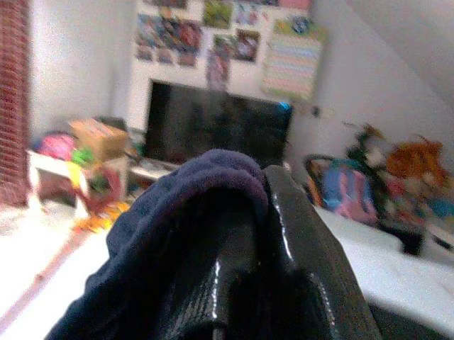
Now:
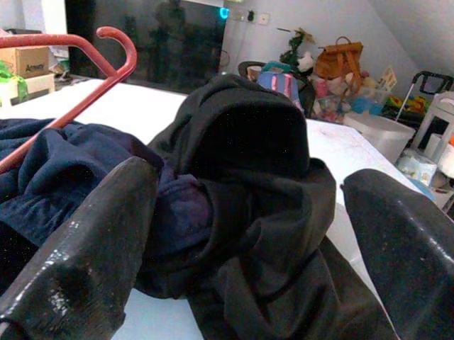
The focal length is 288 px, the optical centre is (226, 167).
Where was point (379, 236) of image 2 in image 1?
on the gripper
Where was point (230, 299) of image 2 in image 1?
out of view
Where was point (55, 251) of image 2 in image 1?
on the gripper
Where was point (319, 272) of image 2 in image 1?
out of view
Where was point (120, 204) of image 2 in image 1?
on the gripper
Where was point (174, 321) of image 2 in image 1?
out of view
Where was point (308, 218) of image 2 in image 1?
out of view
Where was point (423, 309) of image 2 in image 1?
on the gripper
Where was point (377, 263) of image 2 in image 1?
on the gripper
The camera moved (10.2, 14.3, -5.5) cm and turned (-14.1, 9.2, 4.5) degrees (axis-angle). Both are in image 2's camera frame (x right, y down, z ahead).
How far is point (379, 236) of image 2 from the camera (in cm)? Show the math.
Match in image 1: it moves with the camera, so can't triangulate
Depth ≈ 8.0 cm
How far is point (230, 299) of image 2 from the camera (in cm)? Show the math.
Match in image 1: out of view, so can't triangulate
Depth ≈ 18.2 cm
